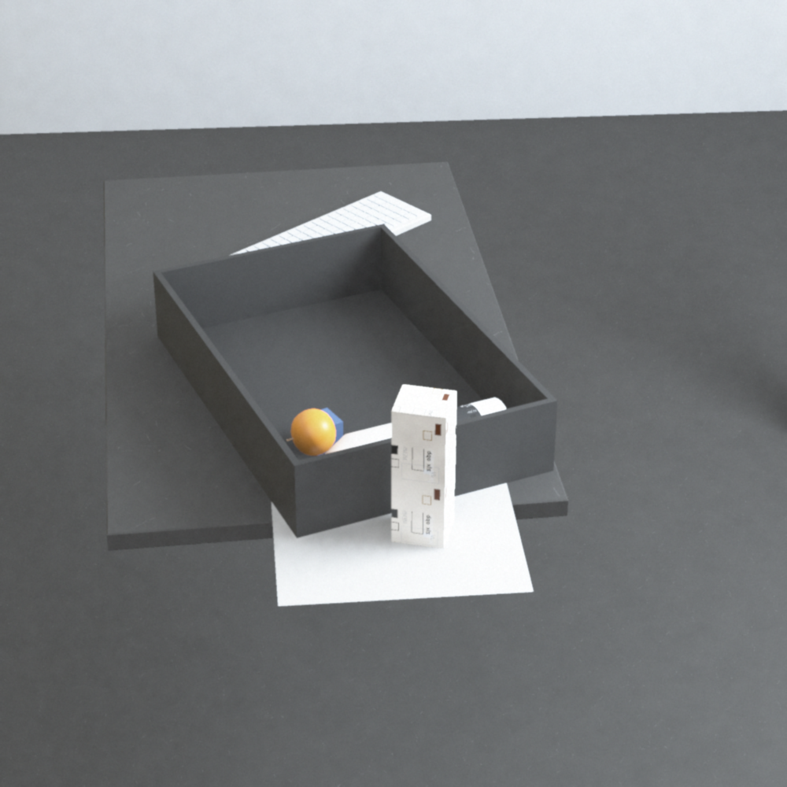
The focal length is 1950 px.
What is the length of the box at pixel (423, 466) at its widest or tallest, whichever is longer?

About 0.22 m.

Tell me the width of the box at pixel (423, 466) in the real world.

About 0.09 m.

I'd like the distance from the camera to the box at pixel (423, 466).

About 2.59 m.

